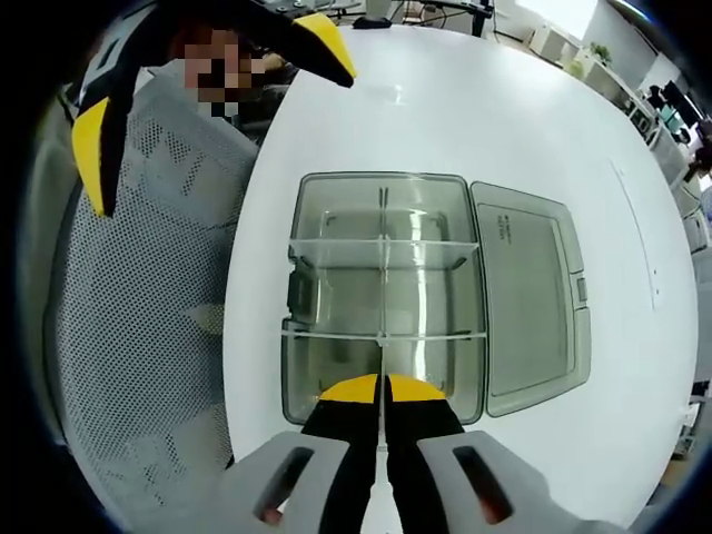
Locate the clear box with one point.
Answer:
(384, 295)

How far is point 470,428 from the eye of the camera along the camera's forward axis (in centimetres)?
14.2

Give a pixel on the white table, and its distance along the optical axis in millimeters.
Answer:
[467, 111], 235 millimeters

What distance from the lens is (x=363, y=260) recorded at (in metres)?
0.16

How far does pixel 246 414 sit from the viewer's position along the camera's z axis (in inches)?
5.81

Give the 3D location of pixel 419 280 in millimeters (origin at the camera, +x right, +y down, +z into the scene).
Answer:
(34, 8, 176)

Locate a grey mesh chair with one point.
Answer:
[145, 289]

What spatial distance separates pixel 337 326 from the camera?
6.61 inches

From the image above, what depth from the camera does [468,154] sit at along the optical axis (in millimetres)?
213

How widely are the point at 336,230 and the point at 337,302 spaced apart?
0.06 meters

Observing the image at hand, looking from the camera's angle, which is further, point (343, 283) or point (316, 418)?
point (343, 283)

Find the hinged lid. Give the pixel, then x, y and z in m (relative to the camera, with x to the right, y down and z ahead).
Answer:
[532,292], at (0.118, 0.016, 0.147)

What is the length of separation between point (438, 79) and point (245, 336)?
410 millimetres

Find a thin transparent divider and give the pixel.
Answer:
(382, 358)

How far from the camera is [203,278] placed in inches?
7.29

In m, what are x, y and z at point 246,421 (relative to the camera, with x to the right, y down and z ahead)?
(-0.108, 0.127, 0.146)

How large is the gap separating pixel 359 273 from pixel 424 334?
6.7 cm

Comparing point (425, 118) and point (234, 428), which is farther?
point (425, 118)

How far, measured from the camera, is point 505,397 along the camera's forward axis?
117mm

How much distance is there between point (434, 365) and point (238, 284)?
17.2 cm

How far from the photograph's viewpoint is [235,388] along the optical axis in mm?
154

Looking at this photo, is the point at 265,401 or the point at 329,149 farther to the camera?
the point at 329,149
